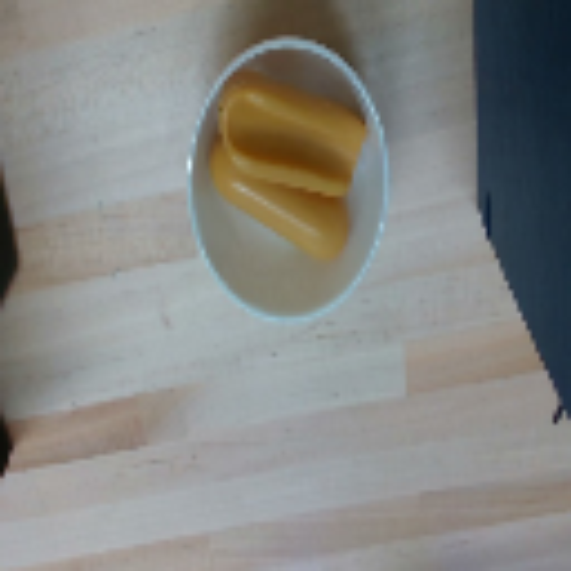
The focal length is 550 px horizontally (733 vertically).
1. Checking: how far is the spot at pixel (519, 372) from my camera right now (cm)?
40.3 cm
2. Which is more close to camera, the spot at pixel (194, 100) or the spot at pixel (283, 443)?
the spot at pixel (194, 100)
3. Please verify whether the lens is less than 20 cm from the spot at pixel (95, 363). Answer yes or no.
no
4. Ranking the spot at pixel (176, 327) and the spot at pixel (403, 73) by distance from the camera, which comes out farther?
the spot at pixel (176, 327)
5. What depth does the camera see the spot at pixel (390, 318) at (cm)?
38.7 cm
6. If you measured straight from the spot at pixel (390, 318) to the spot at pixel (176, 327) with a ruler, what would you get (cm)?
15.1 cm
